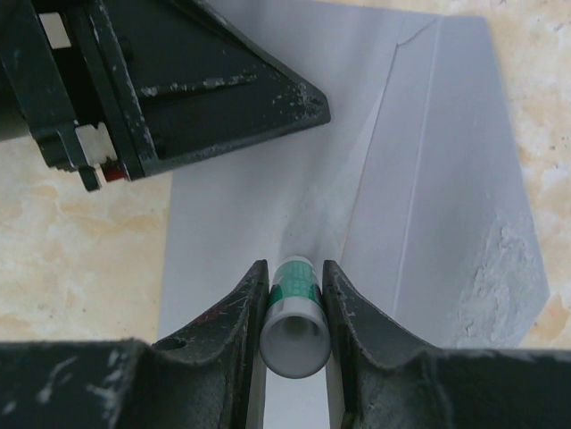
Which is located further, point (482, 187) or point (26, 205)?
point (26, 205)

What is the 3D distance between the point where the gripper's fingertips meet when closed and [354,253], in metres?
0.04

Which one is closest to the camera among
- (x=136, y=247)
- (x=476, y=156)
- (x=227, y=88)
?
(x=227, y=88)

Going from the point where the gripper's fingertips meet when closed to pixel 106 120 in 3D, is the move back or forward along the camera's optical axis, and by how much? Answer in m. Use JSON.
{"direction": "back", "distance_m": 0.034}

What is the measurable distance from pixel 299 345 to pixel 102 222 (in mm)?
129

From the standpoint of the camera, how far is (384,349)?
69 millimetres

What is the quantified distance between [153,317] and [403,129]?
0.15 m

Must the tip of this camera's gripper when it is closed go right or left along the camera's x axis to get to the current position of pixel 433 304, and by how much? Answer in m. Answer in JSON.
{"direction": "right", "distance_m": 0.062}

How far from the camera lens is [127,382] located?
3.6 cm

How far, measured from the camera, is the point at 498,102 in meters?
0.16

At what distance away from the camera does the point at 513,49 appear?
0.16m

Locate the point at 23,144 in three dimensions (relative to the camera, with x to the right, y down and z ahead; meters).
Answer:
(-0.127, -0.034, 0.195)

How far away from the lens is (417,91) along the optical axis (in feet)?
0.54

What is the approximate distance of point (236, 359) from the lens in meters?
0.07

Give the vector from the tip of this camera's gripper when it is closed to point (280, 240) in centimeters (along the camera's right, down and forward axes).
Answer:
(-0.7, -0.9, 3.0)

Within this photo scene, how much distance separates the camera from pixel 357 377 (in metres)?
0.06

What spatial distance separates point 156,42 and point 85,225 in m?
0.10

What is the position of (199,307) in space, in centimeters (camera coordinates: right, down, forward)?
(-4.1, 4.4, 18.8)

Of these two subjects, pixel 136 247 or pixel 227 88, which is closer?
pixel 227 88

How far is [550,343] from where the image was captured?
6.52 inches

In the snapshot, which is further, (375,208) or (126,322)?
(126,322)

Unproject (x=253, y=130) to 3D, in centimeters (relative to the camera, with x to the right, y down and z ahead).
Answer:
(-1.2, -3.2, 14.8)

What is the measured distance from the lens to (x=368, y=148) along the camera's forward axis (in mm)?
170

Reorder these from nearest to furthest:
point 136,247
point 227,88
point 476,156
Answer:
1. point 227,88
2. point 476,156
3. point 136,247

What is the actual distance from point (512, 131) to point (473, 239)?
1.94 inches

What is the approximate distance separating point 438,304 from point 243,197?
3.99 inches
